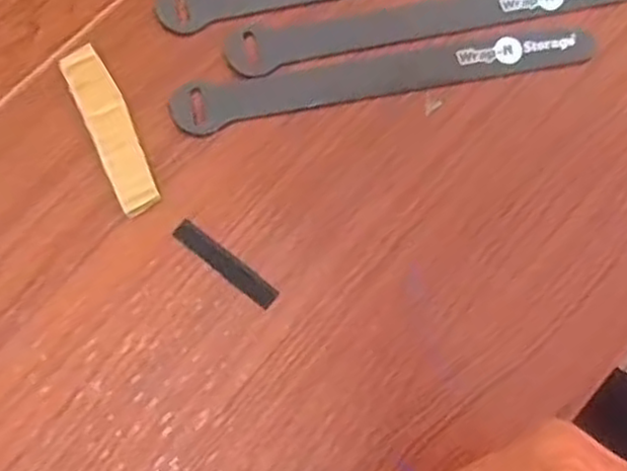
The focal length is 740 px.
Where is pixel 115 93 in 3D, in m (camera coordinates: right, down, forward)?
(-0.091, -0.066, 0.350)

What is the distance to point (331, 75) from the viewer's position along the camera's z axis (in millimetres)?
349

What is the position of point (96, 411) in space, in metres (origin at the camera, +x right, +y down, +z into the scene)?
(-0.090, 0.074, 0.315)

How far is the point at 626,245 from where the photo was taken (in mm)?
317

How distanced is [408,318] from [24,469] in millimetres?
169

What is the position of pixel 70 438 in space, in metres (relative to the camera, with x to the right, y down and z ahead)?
(-0.100, 0.084, 0.311)

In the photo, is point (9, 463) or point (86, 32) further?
point (86, 32)

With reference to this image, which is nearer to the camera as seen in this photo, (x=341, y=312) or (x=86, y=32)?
(x=341, y=312)

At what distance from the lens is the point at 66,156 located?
13.61 inches

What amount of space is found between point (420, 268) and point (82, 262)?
149mm

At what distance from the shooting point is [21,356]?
32.2 centimetres

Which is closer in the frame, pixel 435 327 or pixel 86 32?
pixel 435 327

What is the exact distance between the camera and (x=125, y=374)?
31.9cm

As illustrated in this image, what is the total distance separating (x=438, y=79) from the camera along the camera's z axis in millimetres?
342

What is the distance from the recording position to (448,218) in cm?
32.6

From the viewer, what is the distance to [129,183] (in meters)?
0.334

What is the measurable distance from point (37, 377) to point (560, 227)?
9.26 inches

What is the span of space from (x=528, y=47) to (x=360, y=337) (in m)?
0.159

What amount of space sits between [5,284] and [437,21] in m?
0.232

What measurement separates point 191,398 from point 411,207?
4.95 inches

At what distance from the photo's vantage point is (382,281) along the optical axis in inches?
12.55
